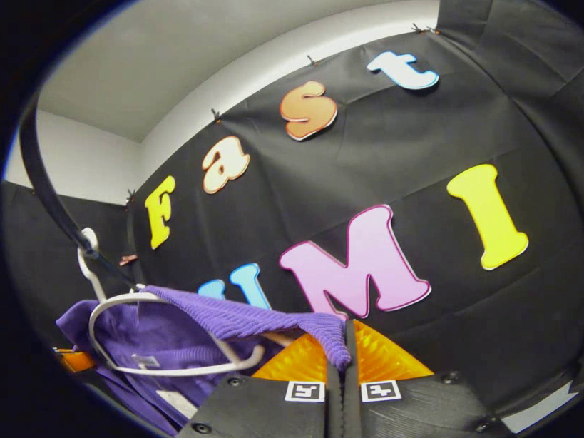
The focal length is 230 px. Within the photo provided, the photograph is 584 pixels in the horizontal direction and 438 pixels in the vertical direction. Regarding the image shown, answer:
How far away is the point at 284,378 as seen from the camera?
78 mm

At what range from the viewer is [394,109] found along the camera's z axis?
58.0 cm

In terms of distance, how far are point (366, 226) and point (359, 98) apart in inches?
19.44

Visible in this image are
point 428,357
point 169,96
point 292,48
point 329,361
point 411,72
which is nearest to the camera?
point 329,361

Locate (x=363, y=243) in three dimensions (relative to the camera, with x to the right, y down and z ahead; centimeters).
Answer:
(17.2, 6.9, 53.2)

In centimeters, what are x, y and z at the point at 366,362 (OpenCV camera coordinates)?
(3.1, 7.9, 8.5)

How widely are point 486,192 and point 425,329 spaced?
0.420m

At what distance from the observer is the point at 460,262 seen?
41.7 centimetres

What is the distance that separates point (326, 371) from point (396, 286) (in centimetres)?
46.5

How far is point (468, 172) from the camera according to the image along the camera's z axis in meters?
0.439

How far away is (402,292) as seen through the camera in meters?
0.464

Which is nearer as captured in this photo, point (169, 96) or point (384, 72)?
point (384, 72)

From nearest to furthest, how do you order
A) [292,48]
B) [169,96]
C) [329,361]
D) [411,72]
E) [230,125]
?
[329,361], [411,72], [230,125], [292,48], [169,96]

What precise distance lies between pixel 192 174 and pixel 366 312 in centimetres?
89.0

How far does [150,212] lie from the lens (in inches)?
40.50

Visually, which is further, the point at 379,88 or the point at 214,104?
the point at 214,104

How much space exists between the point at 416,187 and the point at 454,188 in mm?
101

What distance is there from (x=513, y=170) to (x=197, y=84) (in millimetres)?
2371

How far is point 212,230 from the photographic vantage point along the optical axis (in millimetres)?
808

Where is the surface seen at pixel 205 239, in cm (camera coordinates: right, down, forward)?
(-32.8, 8.5, 81.6)

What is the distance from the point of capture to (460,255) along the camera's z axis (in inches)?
16.52

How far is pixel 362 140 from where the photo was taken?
2.017 feet

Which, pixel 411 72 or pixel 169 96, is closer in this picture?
pixel 411 72
